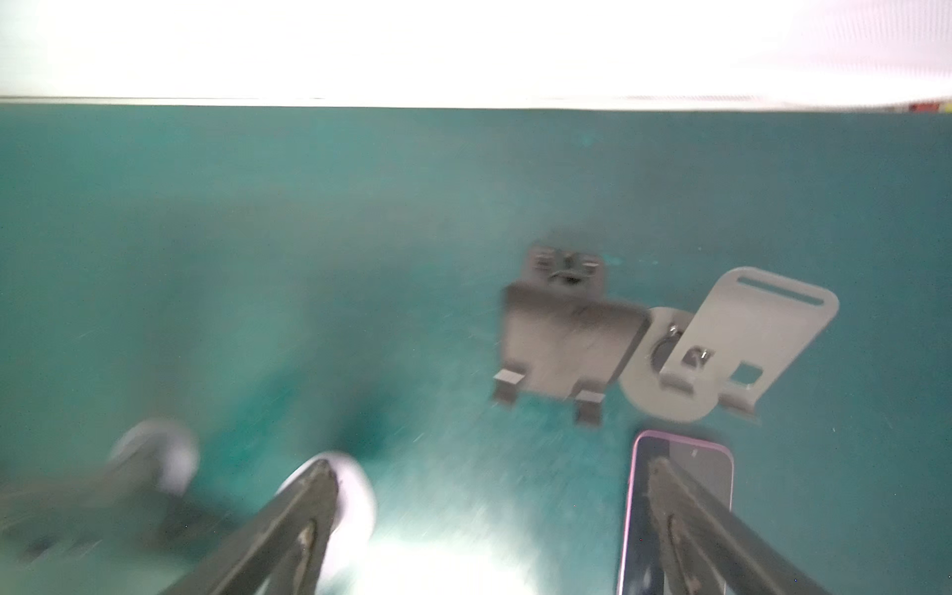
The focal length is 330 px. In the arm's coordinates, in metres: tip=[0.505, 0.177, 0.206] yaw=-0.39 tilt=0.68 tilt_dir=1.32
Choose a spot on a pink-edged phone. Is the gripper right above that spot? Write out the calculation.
Pink-edged phone: pixel (713, 469)
Where the gripper would land: (503, 411)
Offset right in the image: about 0.162 m
Offset up in the image: about -0.037 m
Image right, in the arm's axes = (cos(yaw), sin(yaw)) = (cos(-0.39), sin(-0.39)) = (0.925, -0.380)
Image up, in the arm's axes = (-sin(yaw), cos(yaw)) = (0.380, 0.925)
Move = offset right * image right + offset up * image up = 0.162 * (0.925, -0.380) + (-0.037) * (0.380, 0.925) = (0.136, -0.096) m
Goal = tip + move = (0.505, 0.177) + (0.136, -0.096) = (0.641, 0.081) m
Distance to move = sqrt(0.136^2 + (-0.096)^2) = 0.166 m
Lined up (within 0.02 m)? 0.166 >= 0.02, so no
